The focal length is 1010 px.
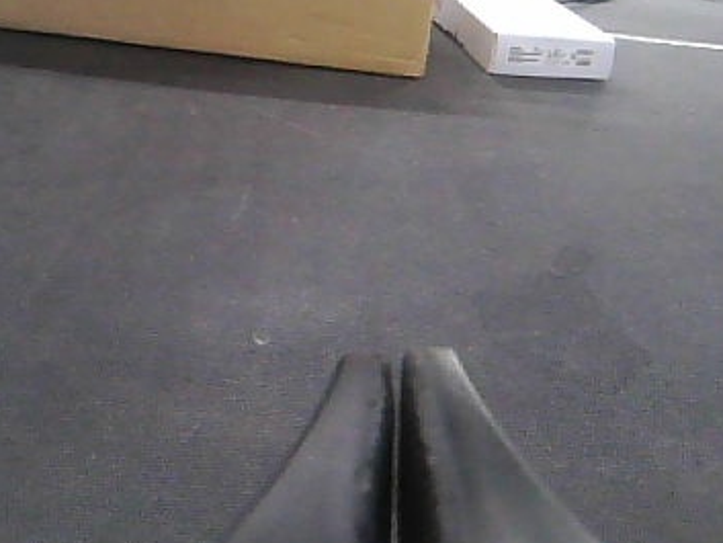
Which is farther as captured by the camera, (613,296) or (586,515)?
(613,296)

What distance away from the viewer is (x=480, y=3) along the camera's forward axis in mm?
1157

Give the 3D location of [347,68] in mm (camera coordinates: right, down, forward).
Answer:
(-15, -201, 987)

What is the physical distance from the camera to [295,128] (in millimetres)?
814

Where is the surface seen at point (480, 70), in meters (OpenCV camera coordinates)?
(0.126, -0.213, 1.057)

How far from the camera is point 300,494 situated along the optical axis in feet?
0.29

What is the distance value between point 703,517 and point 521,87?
66.1 cm

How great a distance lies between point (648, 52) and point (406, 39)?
410 millimetres

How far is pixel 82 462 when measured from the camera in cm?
40.8

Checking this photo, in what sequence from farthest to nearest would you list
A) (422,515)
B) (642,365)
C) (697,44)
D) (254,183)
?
1. (697,44)
2. (254,183)
3. (642,365)
4. (422,515)

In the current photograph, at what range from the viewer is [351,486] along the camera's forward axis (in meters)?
0.09

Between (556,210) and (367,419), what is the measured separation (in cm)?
62.7

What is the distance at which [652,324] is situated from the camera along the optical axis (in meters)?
0.56

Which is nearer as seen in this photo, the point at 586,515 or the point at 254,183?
the point at 586,515

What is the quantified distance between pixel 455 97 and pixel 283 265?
0.42m

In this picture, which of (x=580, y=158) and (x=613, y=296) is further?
(x=580, y=158)

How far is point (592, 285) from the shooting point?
0.60 m

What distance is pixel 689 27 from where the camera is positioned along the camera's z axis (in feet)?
4.71

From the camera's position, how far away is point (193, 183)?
0.68 m

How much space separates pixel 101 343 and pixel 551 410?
21.3cm

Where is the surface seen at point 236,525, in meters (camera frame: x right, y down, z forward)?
(-0.010, 0.020, 0.081)

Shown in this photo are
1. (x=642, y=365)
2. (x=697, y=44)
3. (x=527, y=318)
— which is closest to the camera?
(x=642, y=365)

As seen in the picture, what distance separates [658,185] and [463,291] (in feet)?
0.91
